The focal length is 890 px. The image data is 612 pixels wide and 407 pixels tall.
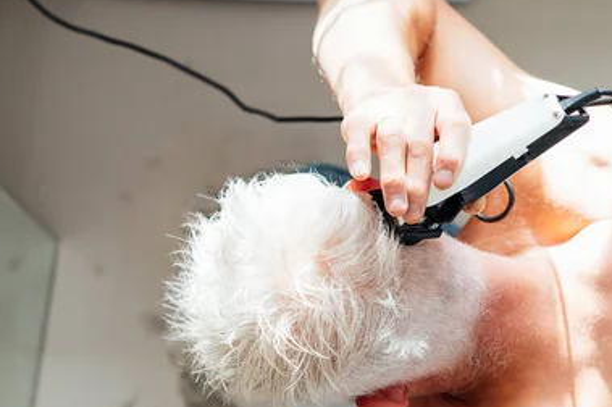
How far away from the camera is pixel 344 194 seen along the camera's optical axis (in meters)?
0.58

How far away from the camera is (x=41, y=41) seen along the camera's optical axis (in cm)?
144

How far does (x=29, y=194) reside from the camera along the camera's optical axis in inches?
53.8

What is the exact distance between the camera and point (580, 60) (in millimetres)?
1373

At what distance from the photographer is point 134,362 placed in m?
1.28

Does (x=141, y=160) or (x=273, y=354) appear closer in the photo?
(x=273, y=354)

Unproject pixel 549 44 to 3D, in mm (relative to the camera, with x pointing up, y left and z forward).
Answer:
(243, -373, 1386)

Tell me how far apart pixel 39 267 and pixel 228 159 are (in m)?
0.32

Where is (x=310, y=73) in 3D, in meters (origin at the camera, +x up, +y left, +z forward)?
(0.20, -0.01, 1.39)

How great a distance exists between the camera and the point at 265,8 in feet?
4.68

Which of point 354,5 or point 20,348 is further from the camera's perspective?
point 20,348

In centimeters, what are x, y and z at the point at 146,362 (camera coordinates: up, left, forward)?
(-23, 23, 128)

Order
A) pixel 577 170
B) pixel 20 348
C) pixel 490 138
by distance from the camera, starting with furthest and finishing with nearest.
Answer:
1. pixel 20 348
2. pixel 577 170
3. pixel 490 138

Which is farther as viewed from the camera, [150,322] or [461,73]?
[150,322]

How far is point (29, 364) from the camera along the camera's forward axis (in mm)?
1257

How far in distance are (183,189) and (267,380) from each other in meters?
0.80

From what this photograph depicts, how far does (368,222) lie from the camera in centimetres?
57

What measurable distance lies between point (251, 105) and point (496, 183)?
2.83 feet

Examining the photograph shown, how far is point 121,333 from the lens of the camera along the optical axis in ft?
4.25

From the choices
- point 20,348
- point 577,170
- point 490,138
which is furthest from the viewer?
point 20,348

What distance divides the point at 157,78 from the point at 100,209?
227 millimetres

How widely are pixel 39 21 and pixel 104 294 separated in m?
0.47

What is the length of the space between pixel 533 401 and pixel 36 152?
931mm
